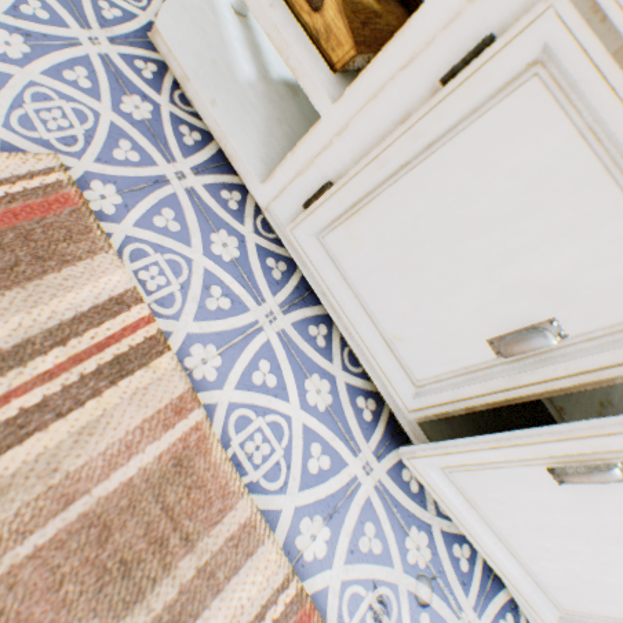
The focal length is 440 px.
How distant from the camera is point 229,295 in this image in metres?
1.08

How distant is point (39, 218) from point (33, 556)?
0.59 m

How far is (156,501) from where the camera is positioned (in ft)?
2.69

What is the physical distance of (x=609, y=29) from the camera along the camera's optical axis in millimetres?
588

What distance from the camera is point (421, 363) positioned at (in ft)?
3.43

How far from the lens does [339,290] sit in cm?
108

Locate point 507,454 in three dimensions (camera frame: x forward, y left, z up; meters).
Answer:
(0.89, -0.36, -0.26)

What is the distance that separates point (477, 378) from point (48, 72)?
1.22 m

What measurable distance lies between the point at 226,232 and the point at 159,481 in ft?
1.99

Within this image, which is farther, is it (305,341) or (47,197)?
(305,341)

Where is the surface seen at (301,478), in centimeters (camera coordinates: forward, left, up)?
(104, 3, -37)

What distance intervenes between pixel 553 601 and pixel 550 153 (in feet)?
3.26

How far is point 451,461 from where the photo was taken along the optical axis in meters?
0.99

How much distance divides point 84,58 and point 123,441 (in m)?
0.96

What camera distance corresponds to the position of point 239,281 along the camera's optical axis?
3.64 feet

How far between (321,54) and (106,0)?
742 millimetres

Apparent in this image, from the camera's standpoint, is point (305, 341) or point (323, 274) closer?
point (323, 274)

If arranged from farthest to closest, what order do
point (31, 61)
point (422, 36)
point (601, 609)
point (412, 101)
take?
point (601, 609) → point (31, 61) → point (412, 101) → point (422, 36)

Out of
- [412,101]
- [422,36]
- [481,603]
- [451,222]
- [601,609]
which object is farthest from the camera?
[481,603]

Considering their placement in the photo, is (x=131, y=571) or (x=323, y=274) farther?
(x=323, y=274)

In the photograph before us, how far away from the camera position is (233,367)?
1.02 metres

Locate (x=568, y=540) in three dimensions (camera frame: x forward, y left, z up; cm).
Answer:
(96, -50, -44)

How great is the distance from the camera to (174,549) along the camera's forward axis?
2.67 ft
